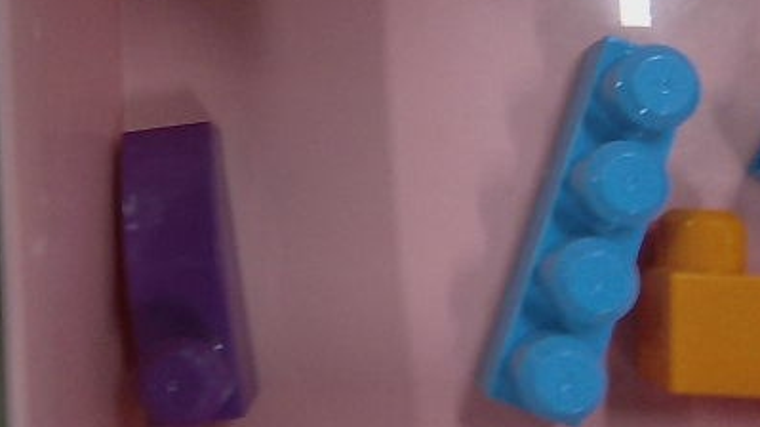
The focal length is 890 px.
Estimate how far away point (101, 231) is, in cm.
28.1
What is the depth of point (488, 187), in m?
0.312
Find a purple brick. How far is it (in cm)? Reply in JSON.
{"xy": [180, 252], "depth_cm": 28.1}
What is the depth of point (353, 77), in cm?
31.7
